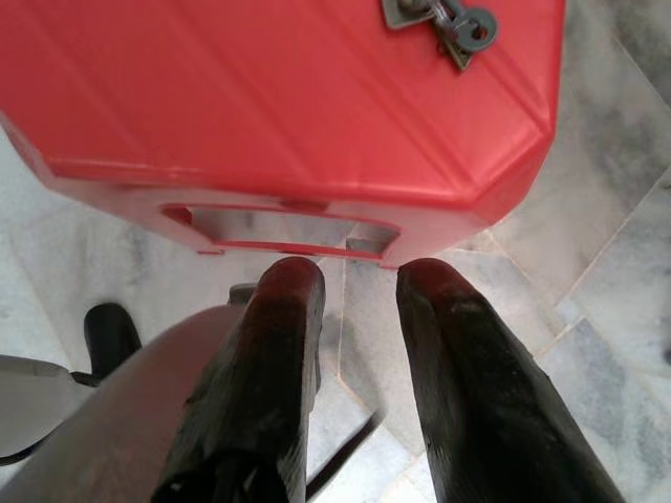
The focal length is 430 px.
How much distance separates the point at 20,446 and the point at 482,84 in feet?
1.393

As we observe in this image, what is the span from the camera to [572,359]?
64.9 cm

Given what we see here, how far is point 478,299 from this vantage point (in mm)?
80

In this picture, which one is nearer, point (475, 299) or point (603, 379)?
point (475, 299)

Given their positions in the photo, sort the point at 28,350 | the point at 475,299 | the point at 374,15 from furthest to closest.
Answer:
the point at 28,350
the point at 374,15
the point at 475,299

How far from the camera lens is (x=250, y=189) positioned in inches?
7.59

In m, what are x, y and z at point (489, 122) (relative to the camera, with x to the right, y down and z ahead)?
(0.070, -0.057, 0.190)

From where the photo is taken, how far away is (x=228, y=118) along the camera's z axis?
19.1 centimetres

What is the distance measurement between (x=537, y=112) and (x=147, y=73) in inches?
7.00

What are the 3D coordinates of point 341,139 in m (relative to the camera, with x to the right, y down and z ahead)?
(0.003, -0.049, 0.191)

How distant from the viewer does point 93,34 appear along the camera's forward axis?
19.0cm

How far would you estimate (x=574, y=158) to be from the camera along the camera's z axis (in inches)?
25.41

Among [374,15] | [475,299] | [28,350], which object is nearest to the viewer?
[475,299]

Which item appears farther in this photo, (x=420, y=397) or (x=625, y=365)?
(x=625, y=365)

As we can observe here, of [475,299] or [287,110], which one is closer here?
[475,299]

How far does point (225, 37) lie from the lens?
0.190 metres

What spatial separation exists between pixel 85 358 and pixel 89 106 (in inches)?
22.15

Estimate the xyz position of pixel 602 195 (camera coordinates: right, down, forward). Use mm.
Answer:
(415, -81, 647)

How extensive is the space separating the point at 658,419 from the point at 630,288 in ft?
0.688

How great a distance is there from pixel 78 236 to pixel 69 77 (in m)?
0.515

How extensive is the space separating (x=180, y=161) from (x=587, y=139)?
660mm

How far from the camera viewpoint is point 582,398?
0.651 metres

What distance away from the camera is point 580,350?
2.131 feet
